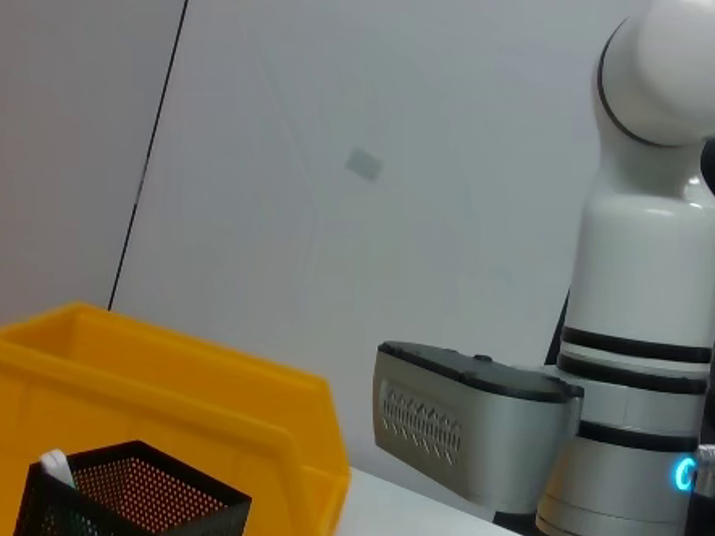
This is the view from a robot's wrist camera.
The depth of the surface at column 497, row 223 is 857 millimetres.
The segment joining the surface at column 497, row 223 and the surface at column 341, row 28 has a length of 217 millimetres.
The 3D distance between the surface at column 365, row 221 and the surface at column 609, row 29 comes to 257 millimetres.
